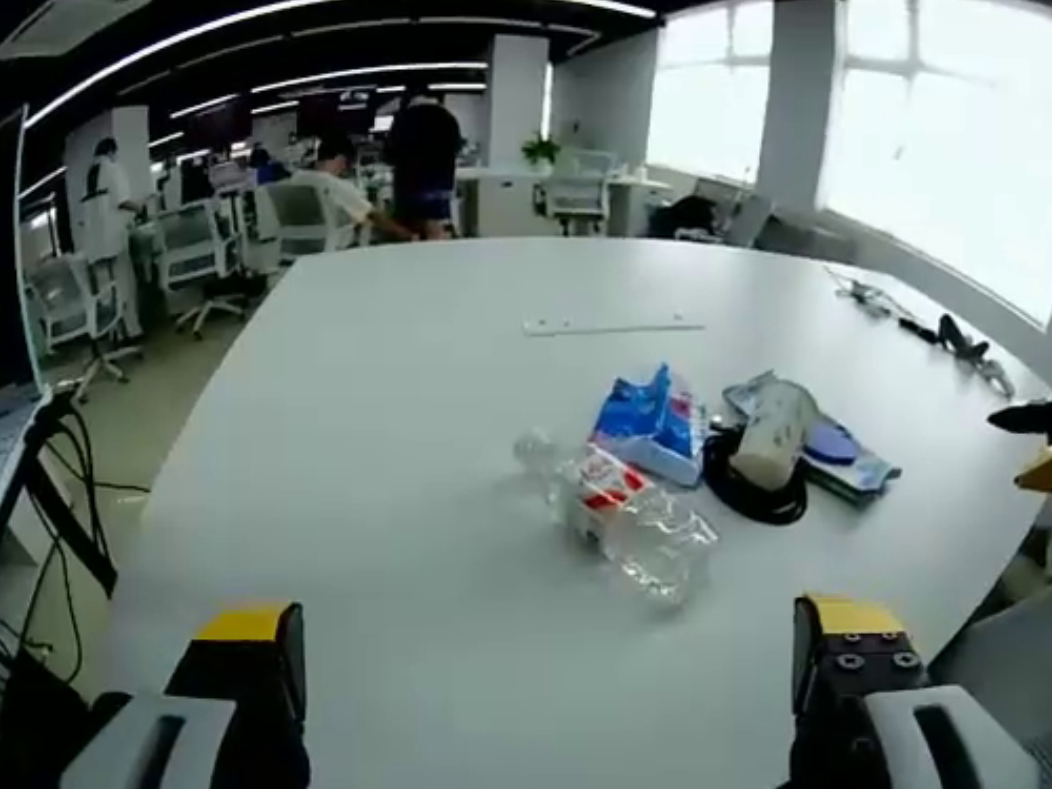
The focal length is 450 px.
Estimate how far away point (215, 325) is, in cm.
246.0
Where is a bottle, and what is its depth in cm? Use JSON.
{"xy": [646, 531], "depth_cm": 27.4}
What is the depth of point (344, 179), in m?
2.04
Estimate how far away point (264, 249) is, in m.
2.77
